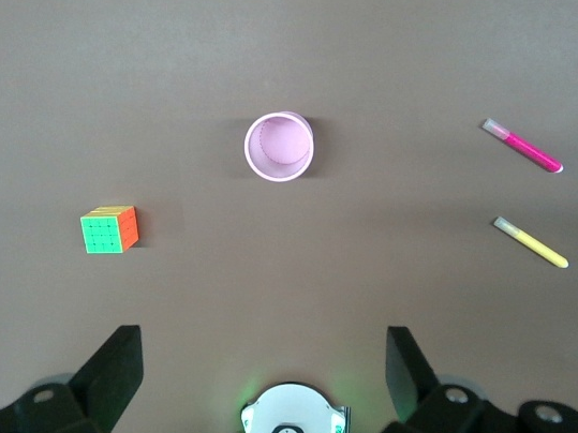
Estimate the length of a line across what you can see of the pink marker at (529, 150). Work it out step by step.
Physical size ≈ 13.2 cm
Edge pixels: (485, 122), (561, 171)
Size in pixels = sqrt((561 - 485)^2 + (171 - 122)^2) = 90 px
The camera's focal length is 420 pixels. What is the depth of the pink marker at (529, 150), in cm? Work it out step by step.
Depth = focal length * physical size / size in pixels = 420 * 13.2 / 90 = 61.6 cm
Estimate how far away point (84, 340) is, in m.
0.758
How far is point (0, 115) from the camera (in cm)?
66.0
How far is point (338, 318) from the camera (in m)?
0.701
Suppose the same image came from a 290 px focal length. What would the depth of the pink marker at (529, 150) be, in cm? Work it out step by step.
Depth = focal length * physical size / size in pixels = 290 * 13.2 / 90 = 42.5 cm
